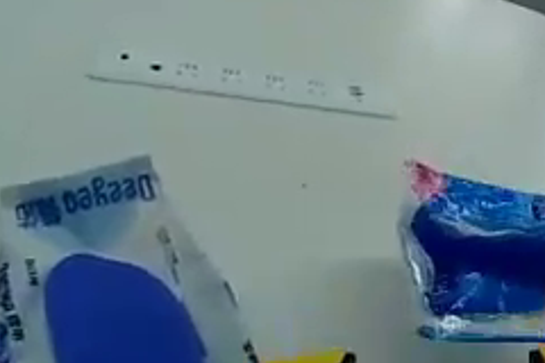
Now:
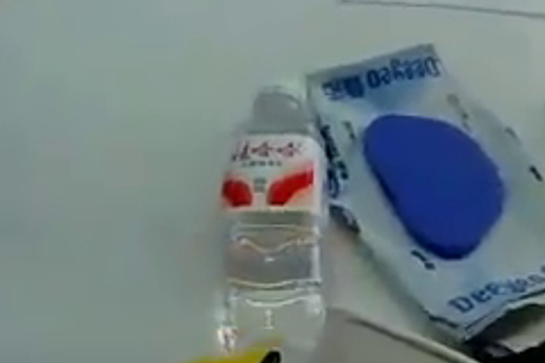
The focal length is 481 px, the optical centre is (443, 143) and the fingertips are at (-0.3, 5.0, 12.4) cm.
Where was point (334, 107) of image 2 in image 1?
[24, 237]
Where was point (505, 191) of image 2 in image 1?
out of view
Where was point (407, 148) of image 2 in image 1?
[92, 306]
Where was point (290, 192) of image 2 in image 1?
out of view
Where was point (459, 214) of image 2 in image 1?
out of view
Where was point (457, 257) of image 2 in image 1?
out of view
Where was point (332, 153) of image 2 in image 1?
[7, 303]
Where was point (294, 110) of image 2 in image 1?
out of view
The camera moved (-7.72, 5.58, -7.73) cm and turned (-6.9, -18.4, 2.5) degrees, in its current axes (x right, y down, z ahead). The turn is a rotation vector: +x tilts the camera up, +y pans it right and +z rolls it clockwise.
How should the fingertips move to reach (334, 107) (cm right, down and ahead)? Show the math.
In image 1: (24, 237)
Lens distortion: too large to triangulate
Depth by eye ≈ 31.6 cm
Right of the camera = (x − centre x) × depth ÷ focal length = (334 − 443) × 31.6 ÷ 481 = -7.2 cm
Down from the camera = (y − centre y) × depth ÷ focal length = (107 − 143) × 31.6 ÷ 481 = -2.4 cm
Offset = (right, down, depth) − fingertips = (-7.2, -2.4, 31.6) − (-0.3, 5.0, 12.4) = (-6.9, -7.4, 19.2) cm
If I closed now, would that point be between the fingertips? no
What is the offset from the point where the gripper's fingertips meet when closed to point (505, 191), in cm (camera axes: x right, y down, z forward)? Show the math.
In image 1: out of view, so can't triangulate
Depth by eye ≈ 29.6 cm
Right of the camera = (x − centre x) × depth ÷ focal length = (505 − 443) × 29.6 ÷ 481 = 3.8 cm
Down from the camera = (y − centre y) × depth ÷ focal length = (191 − 143) × 29.6 ÷ 481 = 3.0 cm
Offset = (right, down, depth) − fingertips = (3.8, 3.0, 29.6) − (-0.3, 5.0, 12.4) = (4.1, -2.0, 17.2) cm
If I closed now, would that point be between the fingertips? no
